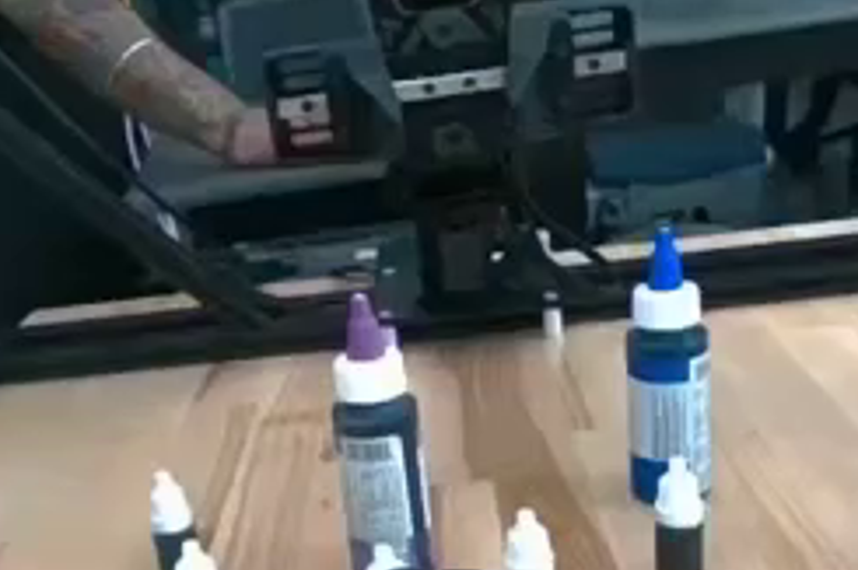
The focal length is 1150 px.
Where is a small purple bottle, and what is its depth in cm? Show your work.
Location: (376, 410)
Endpoints: (359, 294), (391, 544)
Size in the image = √((391 − 359)² + (544 − 294)²) = 252 px
Physical size ≈ 9.9 cm
Depth = focal length × physical size ÷ size in the image = 1150 × 9.9 ÷ 252 = 45.2 cm
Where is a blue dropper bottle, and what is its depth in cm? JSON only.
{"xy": [663, 298], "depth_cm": 47.5}
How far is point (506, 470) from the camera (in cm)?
56.1
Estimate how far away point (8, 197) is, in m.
0.86
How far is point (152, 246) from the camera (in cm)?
75.3
